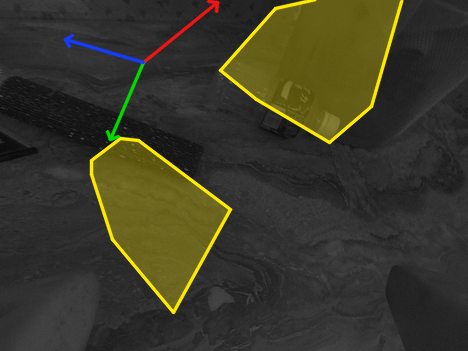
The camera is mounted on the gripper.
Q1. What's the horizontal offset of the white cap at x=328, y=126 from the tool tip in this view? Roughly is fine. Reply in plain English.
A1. The off-center distance of the white cap at x=328, y=126 from the gripper centerline is 11 cm right.

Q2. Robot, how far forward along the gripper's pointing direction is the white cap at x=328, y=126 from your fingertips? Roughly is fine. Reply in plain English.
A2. In the gripper's forward direction, the gap from the tips to the white cap at x=328, y=126 measures 27 cm.

